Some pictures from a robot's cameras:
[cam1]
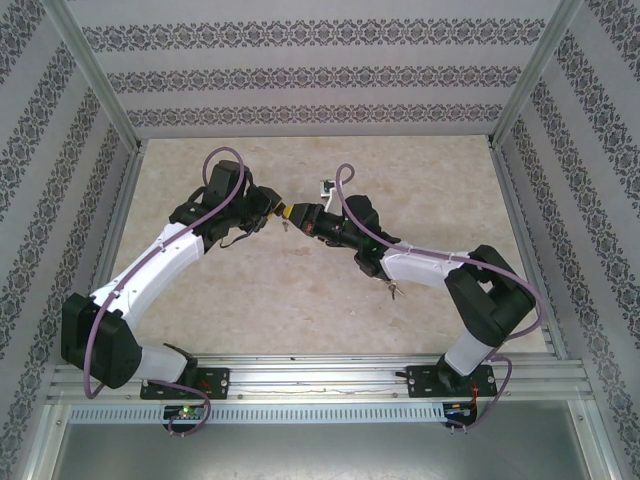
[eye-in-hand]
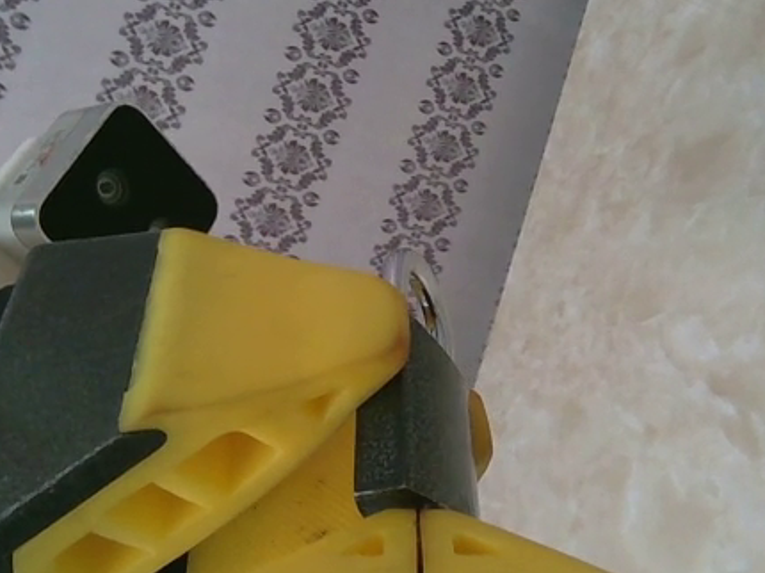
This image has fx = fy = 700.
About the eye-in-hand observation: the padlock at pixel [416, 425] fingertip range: 0.6 inches
